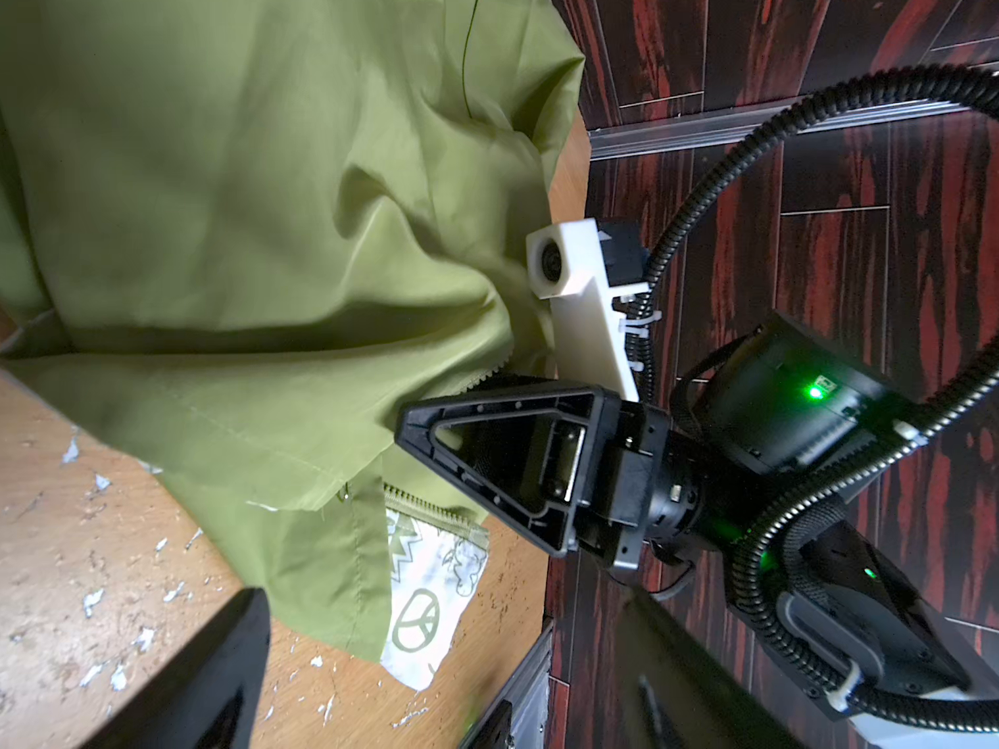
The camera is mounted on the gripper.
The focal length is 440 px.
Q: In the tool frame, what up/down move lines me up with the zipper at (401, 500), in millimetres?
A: The gripper's vertical error to the zipper at (401, 500), expressed in its own frame, is 75 mm down.
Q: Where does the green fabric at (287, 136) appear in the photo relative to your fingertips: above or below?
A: The green fabric at (287, 136) appears above the fingertips in the photo.
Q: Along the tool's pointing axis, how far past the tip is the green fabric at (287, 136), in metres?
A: I'd say 0.073 m.
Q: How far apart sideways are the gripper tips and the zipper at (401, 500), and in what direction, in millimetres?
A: Around 15 mm to the left.
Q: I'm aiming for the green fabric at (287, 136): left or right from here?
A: From what I can see, left.
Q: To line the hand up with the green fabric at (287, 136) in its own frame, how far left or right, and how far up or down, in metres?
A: Move 0.039 m to the left and 0.085 m up.
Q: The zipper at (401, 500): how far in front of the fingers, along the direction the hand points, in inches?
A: The zipper at (401, 500) is 4.5 in ahead.
